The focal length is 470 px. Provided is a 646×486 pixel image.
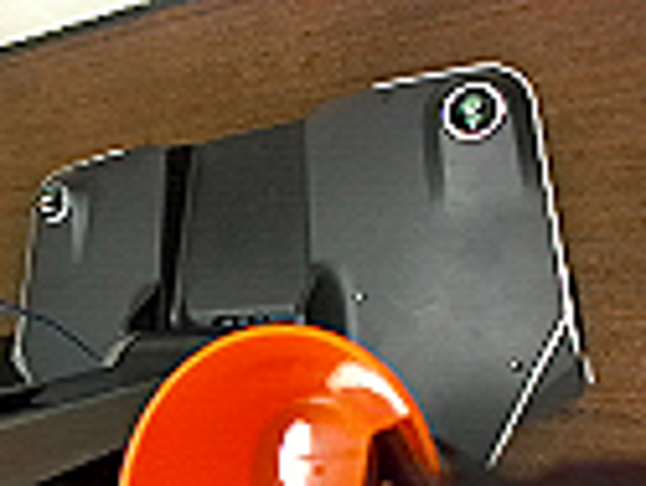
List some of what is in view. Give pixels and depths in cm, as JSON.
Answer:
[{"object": "orange bowl", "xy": [276, 405], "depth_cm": 16.7}]

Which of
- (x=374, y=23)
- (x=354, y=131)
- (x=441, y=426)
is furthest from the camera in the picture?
(x=374, y=23)

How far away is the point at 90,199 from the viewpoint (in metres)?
0.624

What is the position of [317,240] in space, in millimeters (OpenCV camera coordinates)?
(-5, -3, 474)

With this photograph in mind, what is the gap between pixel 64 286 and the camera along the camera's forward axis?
613 mm

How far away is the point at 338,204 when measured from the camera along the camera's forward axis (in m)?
0.475

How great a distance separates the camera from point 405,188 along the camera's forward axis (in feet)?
1.478

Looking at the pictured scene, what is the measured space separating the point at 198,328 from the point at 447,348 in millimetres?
281

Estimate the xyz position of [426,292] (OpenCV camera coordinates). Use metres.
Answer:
(0.094, 0.045, 0.422)

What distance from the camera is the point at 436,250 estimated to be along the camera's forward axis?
426 millimetres

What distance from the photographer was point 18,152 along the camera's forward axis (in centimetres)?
89.2

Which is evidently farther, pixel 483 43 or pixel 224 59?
pixel 224 59

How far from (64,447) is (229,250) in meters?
0.360

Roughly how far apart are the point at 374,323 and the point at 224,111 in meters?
0.393

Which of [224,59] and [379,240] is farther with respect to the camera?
[224,59]

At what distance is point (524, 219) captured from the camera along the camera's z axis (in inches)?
15.82

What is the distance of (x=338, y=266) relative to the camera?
1.505 ft

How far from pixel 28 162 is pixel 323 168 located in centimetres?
65.2
